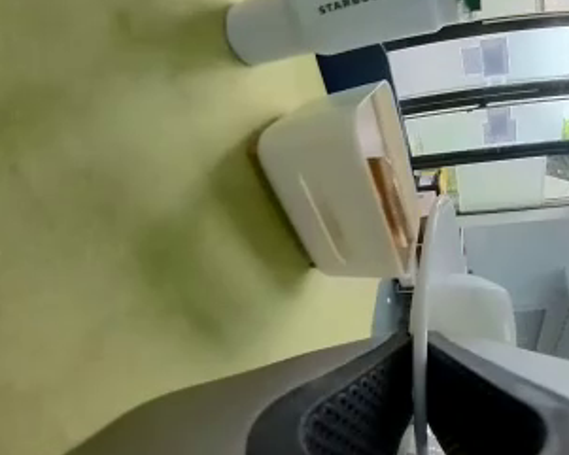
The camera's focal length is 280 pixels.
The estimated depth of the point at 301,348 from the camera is 13.9 in.
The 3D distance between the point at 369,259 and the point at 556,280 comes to 198.9 in.
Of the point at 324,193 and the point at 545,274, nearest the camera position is the point at 324,193.
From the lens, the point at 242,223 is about 11.6 in away.
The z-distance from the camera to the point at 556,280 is 123.9 in.
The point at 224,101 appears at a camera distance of 10.9 in.
